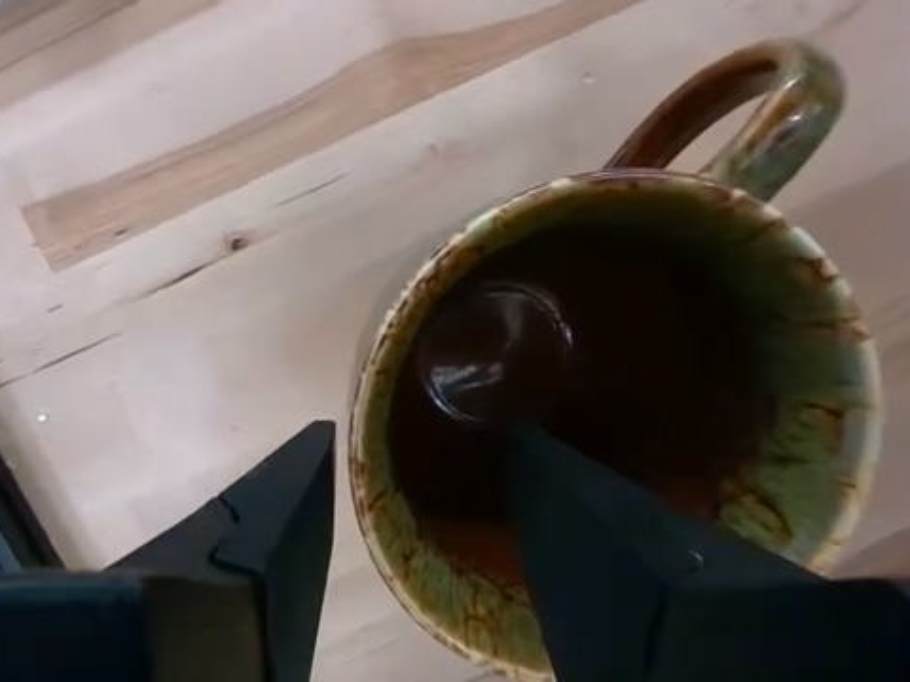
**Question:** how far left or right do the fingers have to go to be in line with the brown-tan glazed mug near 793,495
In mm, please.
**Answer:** 74mm to the right

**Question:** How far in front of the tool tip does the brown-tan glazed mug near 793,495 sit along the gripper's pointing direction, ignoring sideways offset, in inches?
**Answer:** roughly 0.3in

